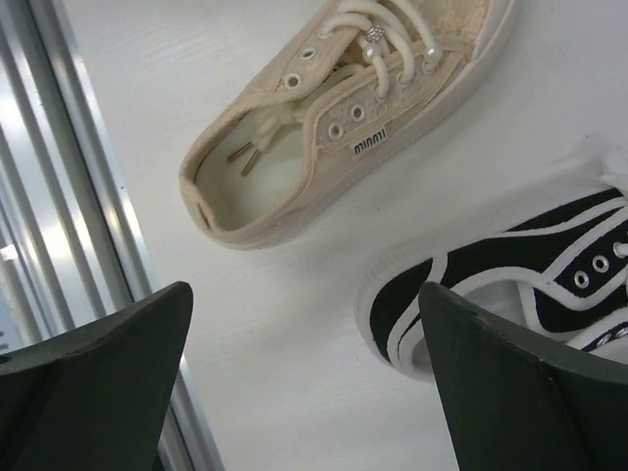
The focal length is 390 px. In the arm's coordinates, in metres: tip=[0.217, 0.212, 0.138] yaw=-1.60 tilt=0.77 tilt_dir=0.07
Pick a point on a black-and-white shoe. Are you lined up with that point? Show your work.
Black-and-white shoe: pixel (540, 259)
Spot straight below the gripper: (323, 247)
Gap right in the picture ~ 0.114 m
Gap up in the picture ~ 0.005 m (measured parallel to the ground, though from here the point appears below the landing spot)
Picture right, in the arm's axes = (cos(yaw), sin(yaw)) = (cos(-1.60), sin(-1.60)) = (-0.029, -1.000)
Picture up, in the arm's axes = (-sin(yaw), cos(yaw)) = (1.000, -0.029)
Move = gap right * picture right + gap up * picture up = 0.114 * (-0.029, -1.000) + 0.005 * (1.000, -0.029) = (0.002, -0.114) m
Goal = tip + move = (0.217, 0.212) + (0.002, -0.114) = (0.219, 0.098) m
Length of the move = sqrt(0.002**2 + (-0.114)**2) = 0.114 m
Lined up (within 0.02 m)? 0.114 >= 0.02, so no
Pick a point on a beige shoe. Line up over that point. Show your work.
Beige shoe: pixel (369, 78)
Spot straight below the gripper: (323, 247)
Gap right in the picture ~ 0.026 m
Gap up in the picture ~ 0.096 m
Picture right, in the arm's axes = (cos(yaw), sin(yaw)) = (cos(-1.60), sin(-1.60)) = (-0.029, -1.000)
Picture up, in the arm's axes = (-sin(yaw), cos(yaw)) = (1.000, -0.029)
Move = gap right * picture right + gap up * picture up = 0.026 * (-0.029, -1.000) + 0.096 * (1.000, -0.029) = (0.095, -0.029) m
Goal = tip + move = (0.217, 0.212) + (0.095, -0.029) = (0.312, 0.183) m
Length of the move = sqrt(0.095**2 + (-0.029)**2) = 0.099 m
Lined up before the move (within 0.02 m)? 0.099 >= 0.02, so no
